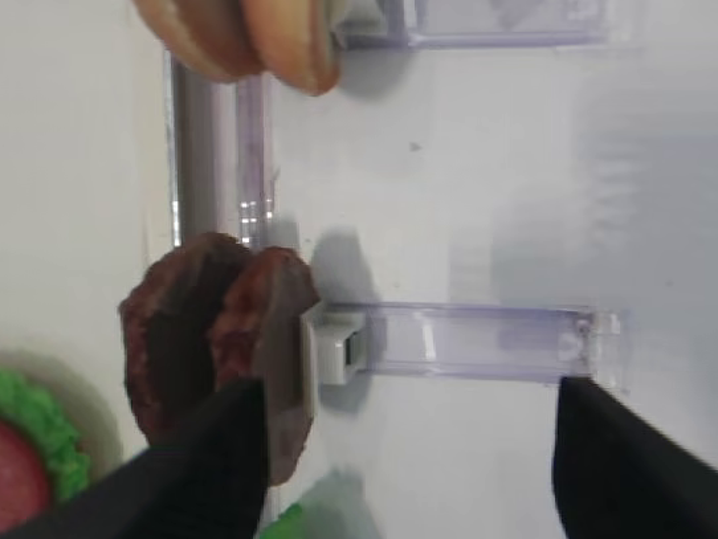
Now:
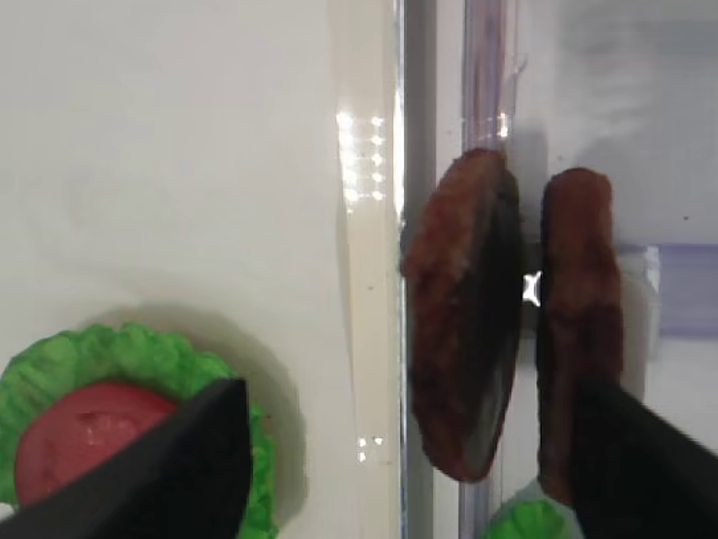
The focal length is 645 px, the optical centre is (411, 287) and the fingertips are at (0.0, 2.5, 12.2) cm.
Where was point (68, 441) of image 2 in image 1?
out of view
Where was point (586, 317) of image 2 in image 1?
[225, 340]
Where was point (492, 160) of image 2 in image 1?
[207, 239]
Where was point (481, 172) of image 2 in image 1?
[192, 247]
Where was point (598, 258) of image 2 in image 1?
[246, 304]
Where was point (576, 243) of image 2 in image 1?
[236, 294]
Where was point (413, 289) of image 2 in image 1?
[123, 322]
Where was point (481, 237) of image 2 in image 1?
[184, 291]
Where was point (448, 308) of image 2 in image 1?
[139, 334]
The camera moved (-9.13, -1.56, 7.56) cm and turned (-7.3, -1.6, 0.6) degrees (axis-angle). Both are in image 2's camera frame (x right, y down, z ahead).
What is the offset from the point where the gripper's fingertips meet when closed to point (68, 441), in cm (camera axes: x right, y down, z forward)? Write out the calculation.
Same point in image 1: out of view, so can't triangulate
Depth by eye ~ 24.0 cm
Right of the camera ~ -12.6 cm
Down from the camera ~ 5.7 cm
From the fingertips = (right, down, depth) - fingertips = (-12.6, 5.7, 24.0) - (0.0, 2.5, 12.2) = (-12.6, 3.2, 11.8) cm
Between the fingers? no
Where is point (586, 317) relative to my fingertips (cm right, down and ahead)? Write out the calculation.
Same point in image 1: (225, 340)
Lens distortion: small
Without the rotation = (225, 340) rotated by (7.3, 1.6, -0.6) degrees = (245, 259)
Disparity in x = 245 - 586 = -341 px
Pixels from centre = 245 - 411 = -166 px
Depth = (focal length * move right - pixels from centre * move ahead) / disparity = (645 * (-9.13) - (-166) * 7.56) / (-341) = (-5888.85 - (-1254.96)) / (-341) = -4633.89 / (-341) = 13.6 cm
Right of the camera = (x - centre x) * depth / focal length = (586 - 411) * 13.6 / 645 = 3.7 cm
Down from the camera = (y - centre y) * depth / focal length = (317 - 287) * 13.6 / 645 = 0.6 cm
From the fingertips = (right, down, depth) - fingertips = (3.7, 0.6, 13.6) - (0.0, 2.5, 12.2) = (3.7, -1.9, 1.4) cm
Between the fingers? no
